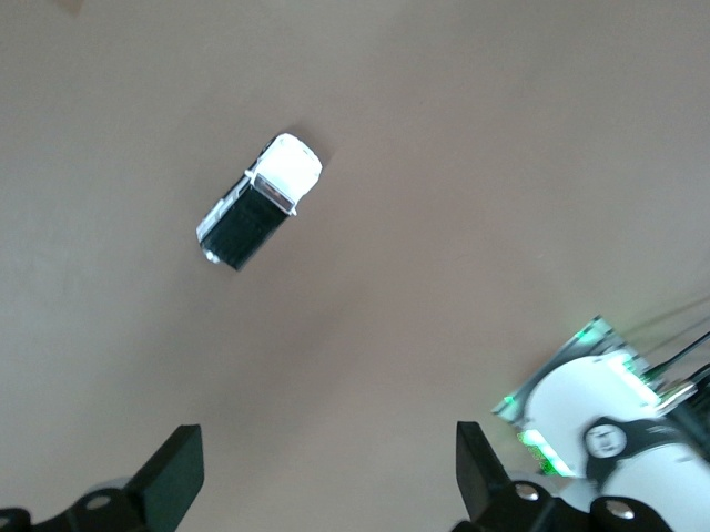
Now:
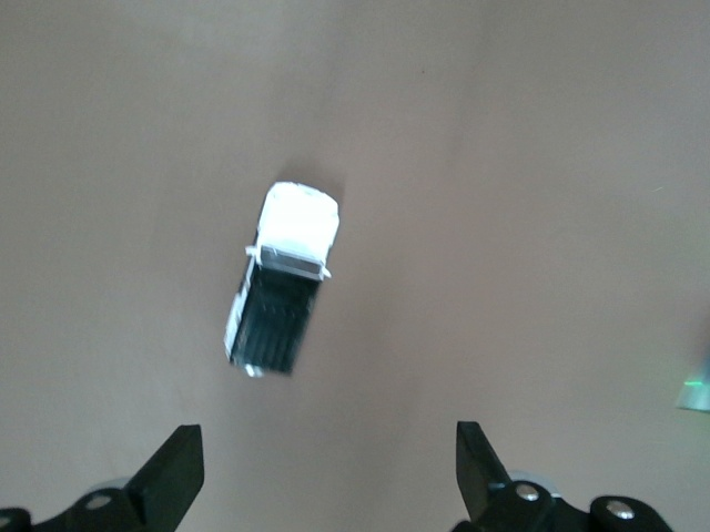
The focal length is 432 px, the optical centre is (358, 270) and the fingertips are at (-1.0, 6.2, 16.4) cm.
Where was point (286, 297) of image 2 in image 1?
[260, 216]
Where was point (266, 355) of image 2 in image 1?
[227, 250]
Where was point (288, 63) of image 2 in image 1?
[331, 52]
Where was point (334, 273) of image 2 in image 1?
[299, 213]
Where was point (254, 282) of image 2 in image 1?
[242, 196]
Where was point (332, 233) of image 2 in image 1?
[309, 186]
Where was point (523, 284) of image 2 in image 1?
[426, 280]
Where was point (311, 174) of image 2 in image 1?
[312, 137]
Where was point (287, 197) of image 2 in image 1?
[289, 147]
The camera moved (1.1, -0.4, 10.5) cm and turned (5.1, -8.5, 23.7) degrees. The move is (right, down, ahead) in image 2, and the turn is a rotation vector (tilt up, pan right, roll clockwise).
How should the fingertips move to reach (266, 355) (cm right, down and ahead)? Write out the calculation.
Match in image 1: (227, 250)
Lens distortion: small
Corrected for the turn = (227, 250) rotated by (-5.1, 8.5, -23.7) degrees = (303, 327)
Shift in x = 303 - 266 = 37 px
Pixels from centre = 303 - 358 = -55 px
Depth = (focal length × move right - pixels from centre × move ahead) / shift = (432 × 1.1 - (-55) × 10.5) / 37 = (475.2 - (-577.5)) / 37 = 1052.7 / 37 = 28.5 cm
Right of the camera = (x - centre x) × depth / focal length = (266 - 358) × 28.5 / 432 = -6.1 cm
Down from the camera = (y - centre y) × depth / focal length = (355 - 270) × 28.5 / 432 = 5.6 cm
From the fingertips = (right, down, depth) - fingertips = (-6.1, 5.6, 28.5) - (-1.0, 6.2, 16.4) = (-5.1, -0.6, 12.1) cm
Between the fingers? no
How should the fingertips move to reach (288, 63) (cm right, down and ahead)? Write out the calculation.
Match in image 1: (331, 52)
Lens distortion: small
Corrected for the turn = (331, 52) rotated by (-5.1, 8.5, -23.7) degrees = (320, 114)
Shift in y = 114 - 63 = 51 px
Pixels from centre = 114 - 270 = -156 px
Depth = (focal length × move down - pixels from centre × move ahead) / shift = (432 × (-0.4) - (-156) × 10.5) / 51 = (-172.8 - (-1638)) / 51 = 1465.2 / 51 = 28.7 cm
Right of the camera ≈ -4.7 cm
Down from the camera ≈ -14.0 cm
From the fingertips = (right, down, depth) - fingertips = (-4.7, -14.0, 28.7) - (-1.0, 6.2, 16.4) = (-3.7, -20.2, 12.3) cm
Between the fingers? no
